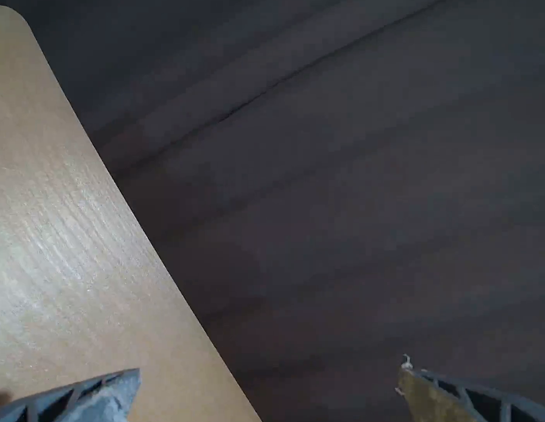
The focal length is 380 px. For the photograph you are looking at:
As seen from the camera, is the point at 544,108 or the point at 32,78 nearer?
the point at 32,78

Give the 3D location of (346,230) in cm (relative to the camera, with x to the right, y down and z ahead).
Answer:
(16.5, 4.0, 83.9)

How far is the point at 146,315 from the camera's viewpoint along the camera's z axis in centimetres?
27.7

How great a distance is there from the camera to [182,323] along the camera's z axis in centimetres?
30.8

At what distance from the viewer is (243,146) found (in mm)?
843

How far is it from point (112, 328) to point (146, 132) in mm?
716

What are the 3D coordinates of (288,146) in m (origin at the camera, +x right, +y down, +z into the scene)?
(0.033, -0.139, 0.820)

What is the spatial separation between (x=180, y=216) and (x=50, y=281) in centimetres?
72.2

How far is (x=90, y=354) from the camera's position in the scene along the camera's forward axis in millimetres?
221

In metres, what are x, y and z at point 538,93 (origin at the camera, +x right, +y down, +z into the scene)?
(0.496, -0.232, 0.669)

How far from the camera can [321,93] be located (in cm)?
77.3

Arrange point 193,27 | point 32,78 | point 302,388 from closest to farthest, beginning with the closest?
point 32,78 < point 193,27 < point 302,388

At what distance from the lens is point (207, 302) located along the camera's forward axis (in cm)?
99.2

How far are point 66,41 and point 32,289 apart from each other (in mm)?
857

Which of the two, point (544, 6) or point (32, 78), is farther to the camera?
point (544, 6)

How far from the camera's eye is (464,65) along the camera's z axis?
69.4cm

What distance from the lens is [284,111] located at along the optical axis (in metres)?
0.800

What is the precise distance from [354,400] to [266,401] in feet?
0.863

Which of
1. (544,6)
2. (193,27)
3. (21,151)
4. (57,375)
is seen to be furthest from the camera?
(193,27)

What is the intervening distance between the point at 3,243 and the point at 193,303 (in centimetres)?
83.8

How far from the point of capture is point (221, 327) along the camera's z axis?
1003mm

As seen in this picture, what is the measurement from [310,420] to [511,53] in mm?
1017

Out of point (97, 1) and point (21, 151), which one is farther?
point (97, 1)
